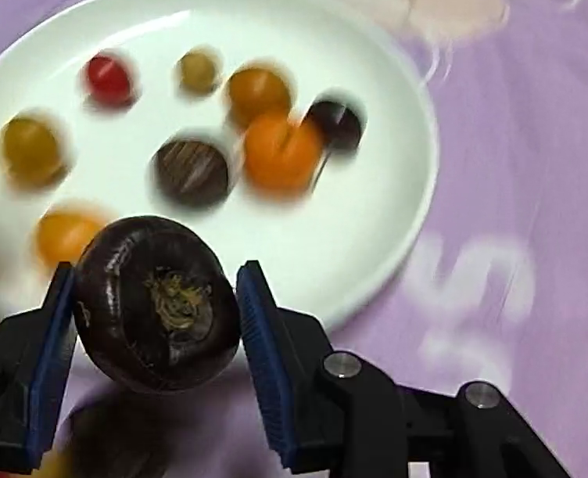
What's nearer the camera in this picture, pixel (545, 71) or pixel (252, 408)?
Pixel (252, 408)

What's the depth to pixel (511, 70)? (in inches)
Approximately 12 inches

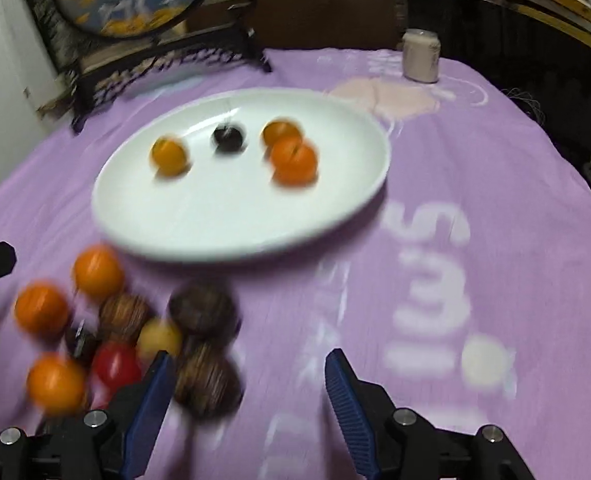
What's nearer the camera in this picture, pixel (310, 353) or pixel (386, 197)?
Pixel (310, 353)

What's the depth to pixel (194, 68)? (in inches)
Approximately 21 inches

